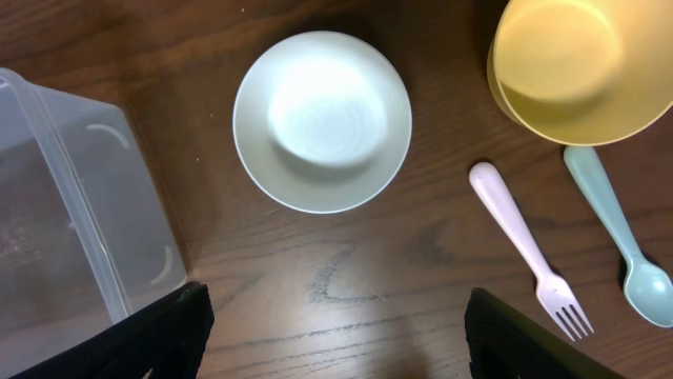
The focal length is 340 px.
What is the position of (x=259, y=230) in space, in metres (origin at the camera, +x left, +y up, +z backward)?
(0.063, -0.036, -0.290)

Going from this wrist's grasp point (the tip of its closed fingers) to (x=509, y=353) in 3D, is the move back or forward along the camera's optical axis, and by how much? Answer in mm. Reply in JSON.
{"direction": "back", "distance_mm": 25}

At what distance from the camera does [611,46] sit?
24.7cm

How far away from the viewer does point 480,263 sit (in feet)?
0.92

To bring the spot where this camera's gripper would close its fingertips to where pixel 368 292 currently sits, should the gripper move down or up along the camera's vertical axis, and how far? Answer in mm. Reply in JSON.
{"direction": "down", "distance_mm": 54}

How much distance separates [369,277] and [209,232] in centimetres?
14.2

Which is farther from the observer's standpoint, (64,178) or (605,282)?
(605,282)

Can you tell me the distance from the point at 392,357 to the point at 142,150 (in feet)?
0.92

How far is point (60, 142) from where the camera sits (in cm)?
20.9

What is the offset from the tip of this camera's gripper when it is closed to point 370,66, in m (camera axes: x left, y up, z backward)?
(-0.026, 0.119, -0.143)

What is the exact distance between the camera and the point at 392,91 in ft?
0.77

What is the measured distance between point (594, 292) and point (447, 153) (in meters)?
0.17

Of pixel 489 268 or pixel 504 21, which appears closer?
pixel 504 21

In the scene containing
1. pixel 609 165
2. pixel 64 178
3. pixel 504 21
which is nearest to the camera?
pixel 64 178

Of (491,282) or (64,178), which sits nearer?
(64,178)

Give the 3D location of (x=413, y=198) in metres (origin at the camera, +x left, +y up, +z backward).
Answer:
(-0.065, -0.008, -0.276)

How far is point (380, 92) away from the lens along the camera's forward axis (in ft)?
0.83

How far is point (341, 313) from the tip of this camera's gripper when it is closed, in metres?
0.21

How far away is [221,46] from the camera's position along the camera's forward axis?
0.27m

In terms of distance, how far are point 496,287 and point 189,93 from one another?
299mm

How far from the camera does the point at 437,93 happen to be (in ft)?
0.86

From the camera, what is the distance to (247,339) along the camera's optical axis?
305 millimetres

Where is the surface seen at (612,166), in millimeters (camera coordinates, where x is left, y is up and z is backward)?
(-215, 16, -260)

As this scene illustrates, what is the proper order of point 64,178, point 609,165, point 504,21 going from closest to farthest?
1. point 64,178
2. point 504,21
3. point 609,165

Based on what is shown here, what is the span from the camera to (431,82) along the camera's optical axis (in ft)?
0.86

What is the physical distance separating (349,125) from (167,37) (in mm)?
164

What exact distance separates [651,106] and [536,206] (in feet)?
0.31
